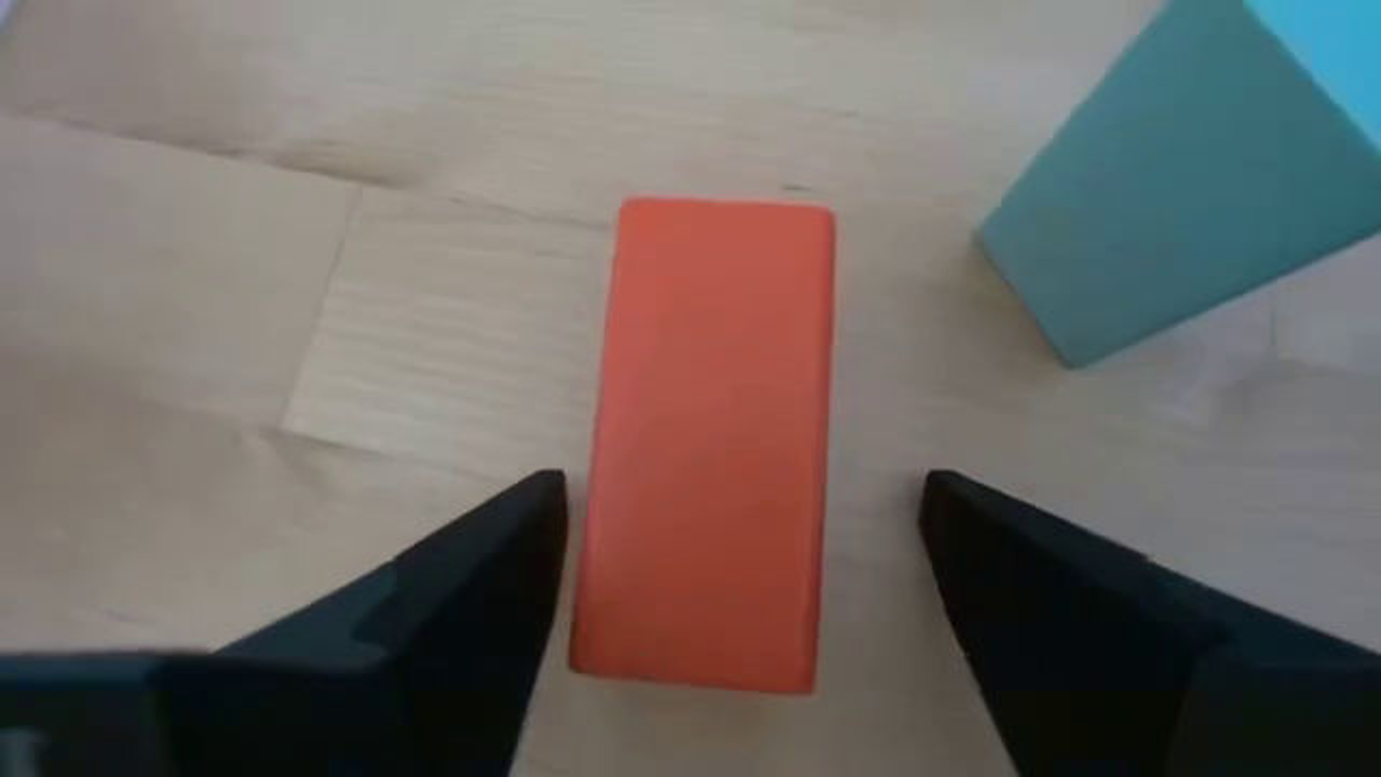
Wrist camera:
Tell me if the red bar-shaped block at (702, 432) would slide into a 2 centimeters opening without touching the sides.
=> No
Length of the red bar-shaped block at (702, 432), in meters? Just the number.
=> 0.065
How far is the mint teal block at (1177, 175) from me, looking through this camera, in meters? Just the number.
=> 0.080
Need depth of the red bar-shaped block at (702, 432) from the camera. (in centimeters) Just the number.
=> 9.3
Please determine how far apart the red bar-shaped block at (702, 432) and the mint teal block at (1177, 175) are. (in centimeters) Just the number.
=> 6.4
